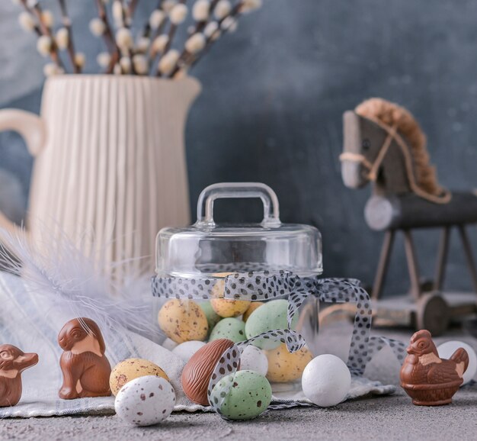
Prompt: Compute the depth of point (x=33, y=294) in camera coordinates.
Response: Roughly 63.6 centimetres

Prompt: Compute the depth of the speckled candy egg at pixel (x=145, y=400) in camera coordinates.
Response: Roughly 54.4 centimetres

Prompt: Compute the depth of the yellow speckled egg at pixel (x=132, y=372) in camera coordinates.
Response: Roughly 57.9 centimetres

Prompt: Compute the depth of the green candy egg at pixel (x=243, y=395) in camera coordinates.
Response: Roughly 55.5 centimetres

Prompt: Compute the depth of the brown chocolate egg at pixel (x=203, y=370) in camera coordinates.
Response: Roughly 57.6 centimetres

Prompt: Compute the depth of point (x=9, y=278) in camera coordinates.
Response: Roughly 64.6 centimetres

